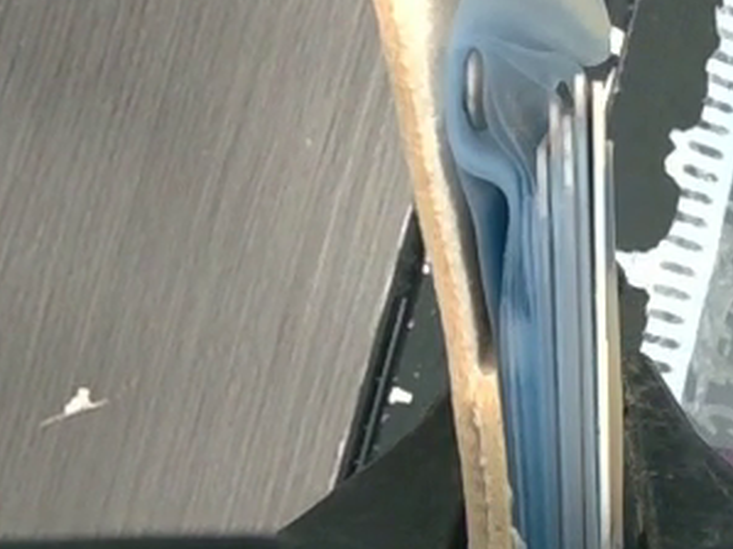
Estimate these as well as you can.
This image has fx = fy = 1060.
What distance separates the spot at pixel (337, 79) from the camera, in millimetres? 431
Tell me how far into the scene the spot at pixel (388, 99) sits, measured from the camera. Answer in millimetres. 435
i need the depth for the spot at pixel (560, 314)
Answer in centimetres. 7.9
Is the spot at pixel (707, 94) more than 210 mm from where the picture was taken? Yes
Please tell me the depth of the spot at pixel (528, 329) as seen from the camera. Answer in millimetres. 76
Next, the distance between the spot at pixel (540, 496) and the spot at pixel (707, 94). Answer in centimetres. 41.7
